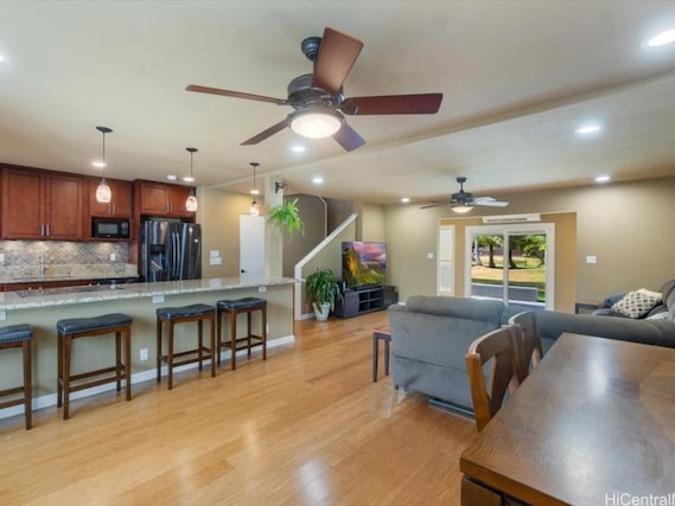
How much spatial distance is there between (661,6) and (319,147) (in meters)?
2.67

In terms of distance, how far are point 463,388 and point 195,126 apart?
3222 millimetres

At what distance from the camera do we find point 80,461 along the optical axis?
2.05 metres

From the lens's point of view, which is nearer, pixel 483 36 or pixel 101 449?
pixel 483 36

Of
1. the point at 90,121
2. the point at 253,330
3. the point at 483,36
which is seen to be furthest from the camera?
the point at 253,330

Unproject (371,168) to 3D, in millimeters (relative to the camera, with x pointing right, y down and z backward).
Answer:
(446, -1111, -4481)

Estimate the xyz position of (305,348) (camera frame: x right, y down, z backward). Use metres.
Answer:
(-0.43, 1.28, -4.51)

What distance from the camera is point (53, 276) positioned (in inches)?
185

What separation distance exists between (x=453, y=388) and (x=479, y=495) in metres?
2.21

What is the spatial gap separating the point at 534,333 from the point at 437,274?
19.5 ft

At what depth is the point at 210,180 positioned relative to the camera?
5488mm

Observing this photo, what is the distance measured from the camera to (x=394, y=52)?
194cm

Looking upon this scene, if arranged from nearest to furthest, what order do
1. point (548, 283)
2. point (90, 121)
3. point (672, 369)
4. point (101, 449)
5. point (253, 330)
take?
point (672, 369) → point (101, 449) → point (90, 121) → point (253, 330) → point (548, 283)

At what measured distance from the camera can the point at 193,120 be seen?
9.54ft

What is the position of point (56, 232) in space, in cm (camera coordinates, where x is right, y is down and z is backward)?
(-411, -30, -476)

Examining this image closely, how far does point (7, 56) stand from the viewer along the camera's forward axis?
1896 mm

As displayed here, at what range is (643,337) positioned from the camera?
2.30 m

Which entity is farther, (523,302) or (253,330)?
(523,302)

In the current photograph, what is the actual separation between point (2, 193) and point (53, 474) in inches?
167

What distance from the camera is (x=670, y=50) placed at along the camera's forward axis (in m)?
1.96

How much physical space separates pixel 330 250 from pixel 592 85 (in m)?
4.86

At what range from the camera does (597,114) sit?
272 centimetres

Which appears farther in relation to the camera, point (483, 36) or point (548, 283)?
point (548, 283)
